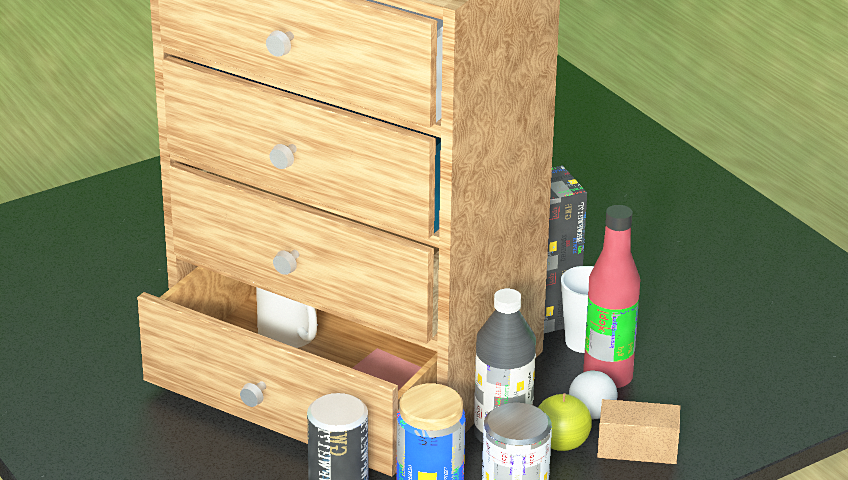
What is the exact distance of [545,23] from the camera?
7.842 feet

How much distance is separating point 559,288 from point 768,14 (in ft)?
7.710

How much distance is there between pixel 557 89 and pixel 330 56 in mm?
976

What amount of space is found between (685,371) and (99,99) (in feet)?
7.122

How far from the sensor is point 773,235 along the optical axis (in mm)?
2889

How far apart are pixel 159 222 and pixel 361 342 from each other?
0.402 meters

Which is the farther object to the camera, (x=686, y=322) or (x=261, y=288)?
(x=686, y=322)

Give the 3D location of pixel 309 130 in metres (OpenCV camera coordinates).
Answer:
(-0.124, -0.118, 2.353)

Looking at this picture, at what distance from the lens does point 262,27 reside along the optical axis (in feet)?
7.605

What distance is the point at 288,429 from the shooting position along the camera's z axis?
2489 millimetres

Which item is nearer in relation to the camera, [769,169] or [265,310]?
[265,310]

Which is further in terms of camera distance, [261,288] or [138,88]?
[138,88]

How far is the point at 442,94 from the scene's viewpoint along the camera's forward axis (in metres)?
2.248

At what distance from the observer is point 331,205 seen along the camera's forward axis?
238.9 centimetres

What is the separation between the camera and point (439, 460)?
7.725 feet

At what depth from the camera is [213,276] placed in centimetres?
263.3

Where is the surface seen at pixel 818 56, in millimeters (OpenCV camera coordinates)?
(851, -396, 4704)
